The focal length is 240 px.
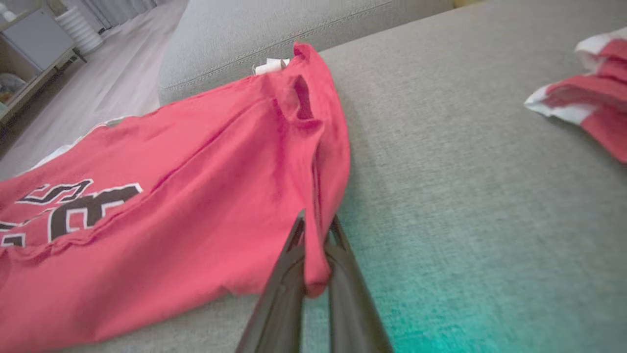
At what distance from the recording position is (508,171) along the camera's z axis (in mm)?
112

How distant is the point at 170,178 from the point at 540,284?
0.625ft

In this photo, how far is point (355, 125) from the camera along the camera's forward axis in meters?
0.154

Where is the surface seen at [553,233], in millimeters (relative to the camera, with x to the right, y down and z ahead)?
(96, 15, 93)

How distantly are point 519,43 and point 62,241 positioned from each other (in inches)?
13.68

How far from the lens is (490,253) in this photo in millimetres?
95

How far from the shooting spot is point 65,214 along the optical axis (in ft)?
0.548

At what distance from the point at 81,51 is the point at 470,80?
3482 mm

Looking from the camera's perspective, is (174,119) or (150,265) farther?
(174,119)

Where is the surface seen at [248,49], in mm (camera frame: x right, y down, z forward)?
(-105, -236, 386)

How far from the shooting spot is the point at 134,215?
0.146 m

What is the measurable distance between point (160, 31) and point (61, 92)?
93.4 centimetres

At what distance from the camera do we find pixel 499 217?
10.1cm

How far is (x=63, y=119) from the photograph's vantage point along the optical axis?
145.0 centimetres

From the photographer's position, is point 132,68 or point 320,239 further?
point 132,68

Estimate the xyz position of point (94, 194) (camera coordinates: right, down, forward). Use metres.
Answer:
(-0.166, -0.001, 0.177)

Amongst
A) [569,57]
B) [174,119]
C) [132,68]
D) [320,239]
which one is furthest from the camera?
[132,68]

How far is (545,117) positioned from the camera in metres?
0.123

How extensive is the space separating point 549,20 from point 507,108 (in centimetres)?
13.4

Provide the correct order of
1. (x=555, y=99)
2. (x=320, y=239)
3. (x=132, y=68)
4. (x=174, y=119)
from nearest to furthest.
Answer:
(x=320, y=239)
(x=555, y=99)
(x=174, y=119)
(x=132, y=68)

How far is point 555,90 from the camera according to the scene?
11.4cm

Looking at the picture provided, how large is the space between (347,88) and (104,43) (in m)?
3.469

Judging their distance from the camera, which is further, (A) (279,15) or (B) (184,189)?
(A) (279,15)
